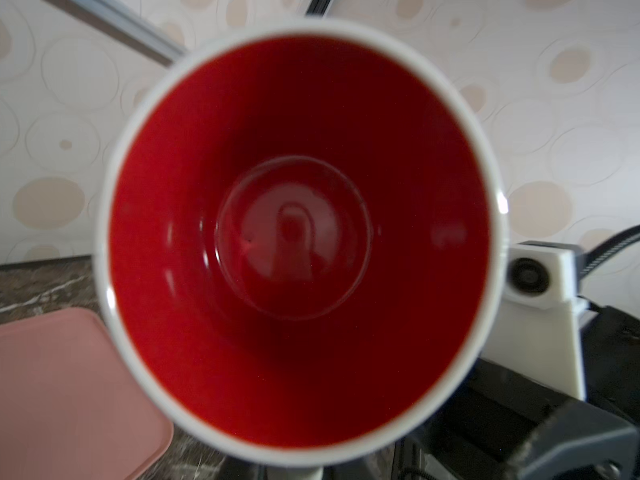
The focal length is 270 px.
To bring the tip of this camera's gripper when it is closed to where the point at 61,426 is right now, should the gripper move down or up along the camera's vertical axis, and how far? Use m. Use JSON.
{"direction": "down", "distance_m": 0.162}

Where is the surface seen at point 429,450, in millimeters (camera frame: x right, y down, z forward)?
(68, 125, 179)

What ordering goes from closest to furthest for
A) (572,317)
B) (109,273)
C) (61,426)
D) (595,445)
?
(109,273), (595,445), (572,317), (61,426)

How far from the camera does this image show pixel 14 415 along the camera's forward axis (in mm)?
276

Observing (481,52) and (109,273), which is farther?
(481,52)

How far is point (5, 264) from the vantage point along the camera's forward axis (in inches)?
16.37

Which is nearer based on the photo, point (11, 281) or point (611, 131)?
point (11, 281)

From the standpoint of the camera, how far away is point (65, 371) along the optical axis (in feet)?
1.108

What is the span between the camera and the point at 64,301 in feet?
1.356

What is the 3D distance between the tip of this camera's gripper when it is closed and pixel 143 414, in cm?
40.1

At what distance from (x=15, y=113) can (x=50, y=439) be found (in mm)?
414

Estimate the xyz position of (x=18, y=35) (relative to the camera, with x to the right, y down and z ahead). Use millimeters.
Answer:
(-390, -249, 306)

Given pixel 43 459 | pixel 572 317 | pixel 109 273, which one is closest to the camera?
pixel 109 273

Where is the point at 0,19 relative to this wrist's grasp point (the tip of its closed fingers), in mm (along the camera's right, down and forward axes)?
(-381, -303, 193)

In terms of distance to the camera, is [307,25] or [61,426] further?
[61,426]

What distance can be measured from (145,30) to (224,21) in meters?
0.181

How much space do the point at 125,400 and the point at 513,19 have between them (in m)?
0.931

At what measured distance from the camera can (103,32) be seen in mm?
373

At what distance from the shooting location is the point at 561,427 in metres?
0.129

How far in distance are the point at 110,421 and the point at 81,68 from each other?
484mm

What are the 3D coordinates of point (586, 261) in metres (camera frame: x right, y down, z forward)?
(0.148, 0.011, 0.168)

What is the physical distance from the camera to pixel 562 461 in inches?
4.43

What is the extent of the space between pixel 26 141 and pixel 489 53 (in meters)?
0.855

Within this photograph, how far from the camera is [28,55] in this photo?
322 mm

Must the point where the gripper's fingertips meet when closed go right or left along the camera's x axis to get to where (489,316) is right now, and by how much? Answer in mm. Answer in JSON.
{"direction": "right", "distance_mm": 45}

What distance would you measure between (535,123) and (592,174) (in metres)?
0.131

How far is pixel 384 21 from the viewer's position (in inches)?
25.68
